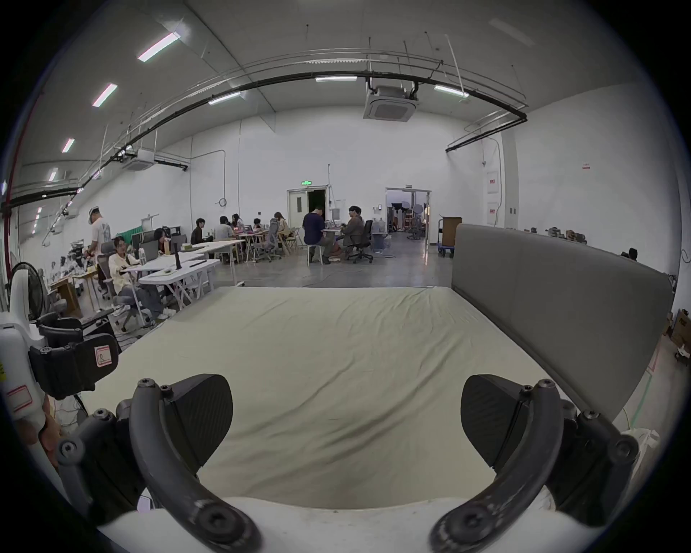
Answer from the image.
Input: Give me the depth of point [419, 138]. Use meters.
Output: About 5.98 m
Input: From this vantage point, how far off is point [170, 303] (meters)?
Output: About 2.13 m
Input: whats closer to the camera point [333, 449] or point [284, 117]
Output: Point [333, 449]
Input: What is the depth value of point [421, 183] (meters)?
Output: About 6.49 m
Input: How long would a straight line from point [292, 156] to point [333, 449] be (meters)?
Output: About 7.75 m
